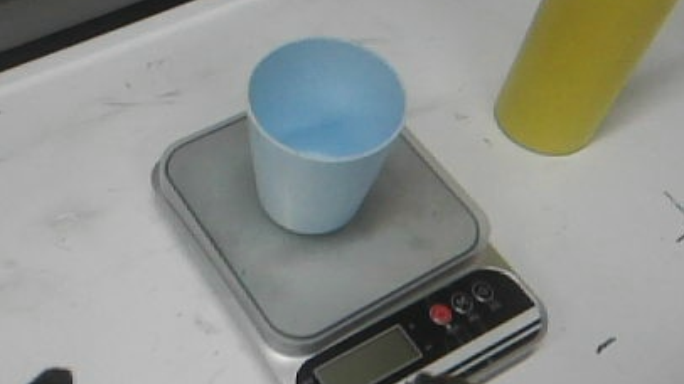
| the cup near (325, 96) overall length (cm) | 9.7 |
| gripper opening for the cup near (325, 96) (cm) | 6.8 |
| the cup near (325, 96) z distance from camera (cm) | 42.1 |
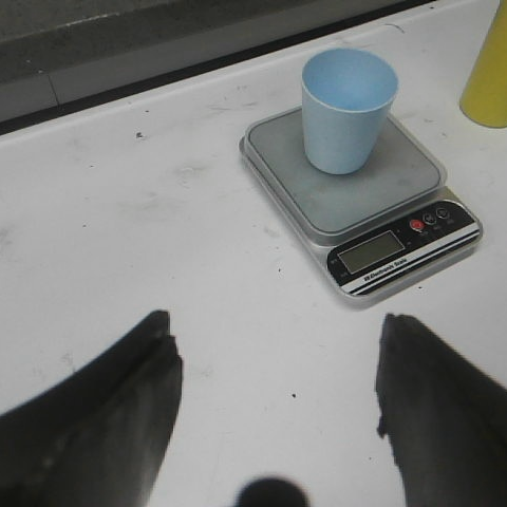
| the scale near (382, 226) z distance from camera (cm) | 43.7 |
